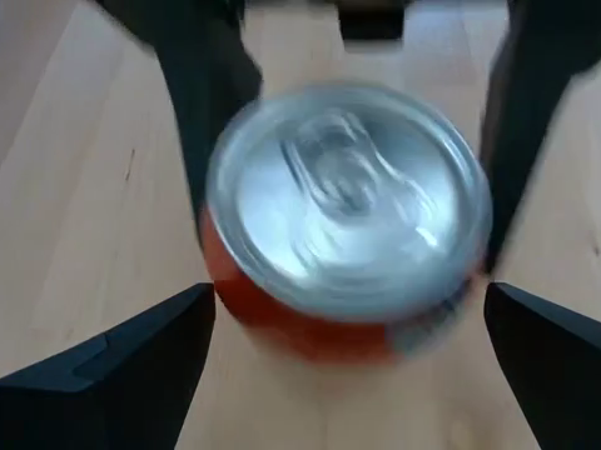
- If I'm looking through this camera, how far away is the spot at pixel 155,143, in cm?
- 23.9 cm
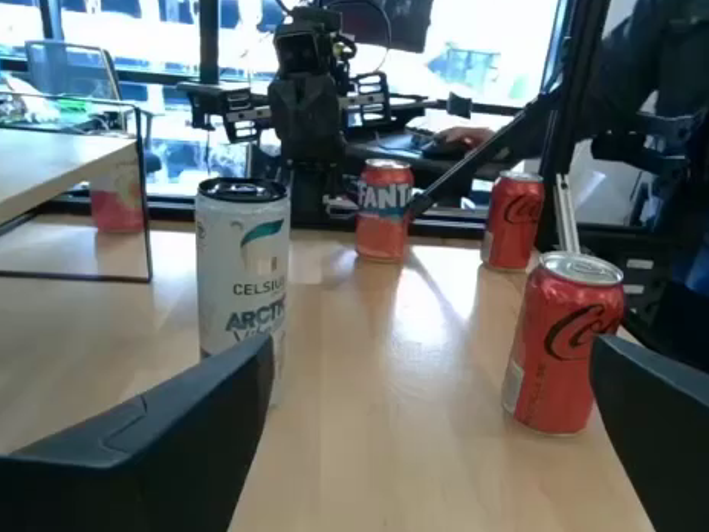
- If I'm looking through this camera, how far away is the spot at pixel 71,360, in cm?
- 39.0 cm
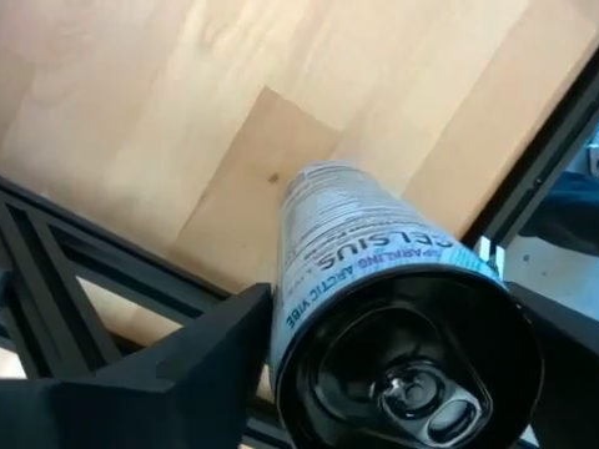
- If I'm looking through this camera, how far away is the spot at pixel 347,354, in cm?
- 8.0 cm
